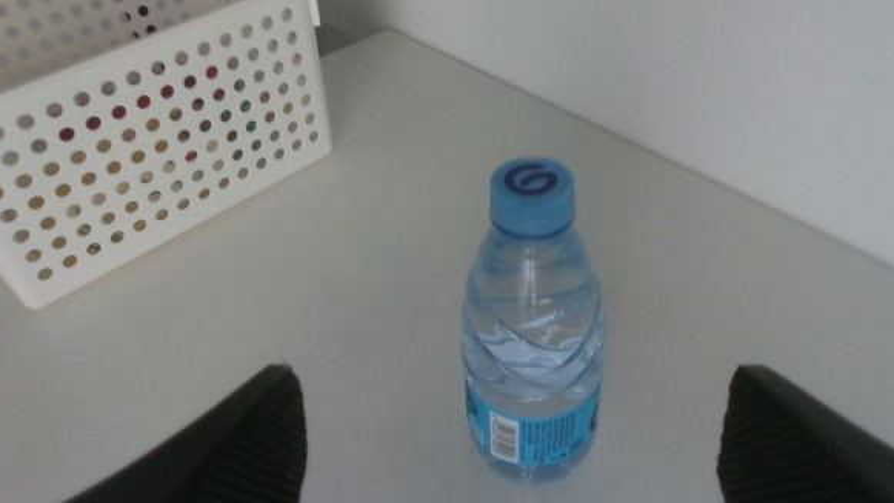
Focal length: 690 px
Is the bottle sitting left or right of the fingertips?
right

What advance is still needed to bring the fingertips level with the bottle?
approximately 0.140 meters

